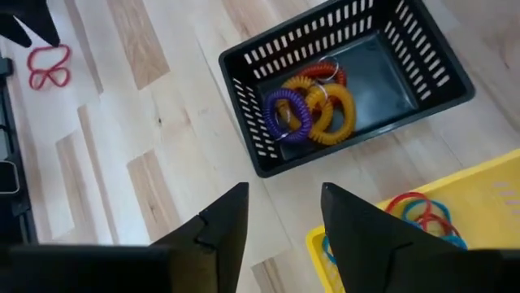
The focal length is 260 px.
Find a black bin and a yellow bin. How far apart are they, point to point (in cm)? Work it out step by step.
Black bin: at (422, 81), depth ≈ 20.9 cm
Yellow bin: at (487, 183), depth ≈ 19.8 cm
Gap across the image ≈ 9.0 cm
Depth gap = 20.9 − 19.8 = 1.1 cm
Straight-line distance = √(gap across the image² + depth gap²) = √(9.0² + 1.1²) = 9.1 cm
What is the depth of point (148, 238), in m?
0.272
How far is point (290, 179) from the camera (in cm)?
24.5
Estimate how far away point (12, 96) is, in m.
0.363
